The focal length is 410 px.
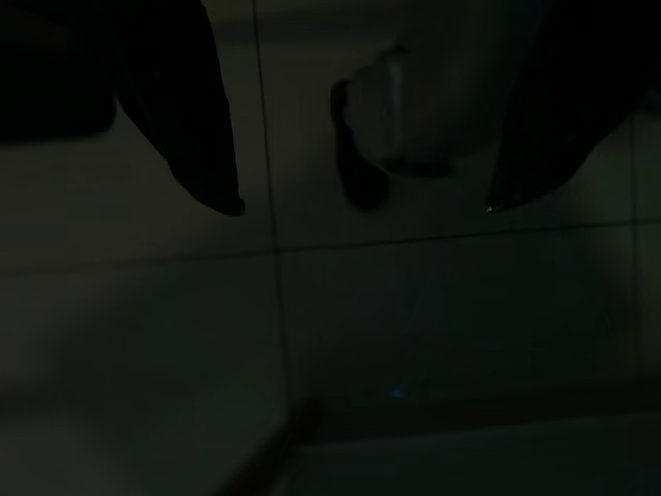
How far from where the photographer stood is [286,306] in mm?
632

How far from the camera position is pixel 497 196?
0.106 metres

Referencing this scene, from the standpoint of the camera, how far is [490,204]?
10.9 centimetres

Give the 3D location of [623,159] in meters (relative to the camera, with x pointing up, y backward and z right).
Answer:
(0.141, -0.596, 0.430)

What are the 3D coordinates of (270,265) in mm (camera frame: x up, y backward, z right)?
(-15, -621, -92)

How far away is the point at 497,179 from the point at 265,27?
0.571 metres

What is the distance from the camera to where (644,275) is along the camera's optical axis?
2.059 feet

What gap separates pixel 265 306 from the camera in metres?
0.629

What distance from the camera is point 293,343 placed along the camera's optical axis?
0.636 m

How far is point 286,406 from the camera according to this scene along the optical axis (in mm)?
638

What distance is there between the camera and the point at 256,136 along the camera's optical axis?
59.4 cm

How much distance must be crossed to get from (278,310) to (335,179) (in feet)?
0.712

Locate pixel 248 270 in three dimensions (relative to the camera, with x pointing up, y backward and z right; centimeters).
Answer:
(-2.3, -62.1, -12.5)

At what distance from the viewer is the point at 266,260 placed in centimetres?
62.0
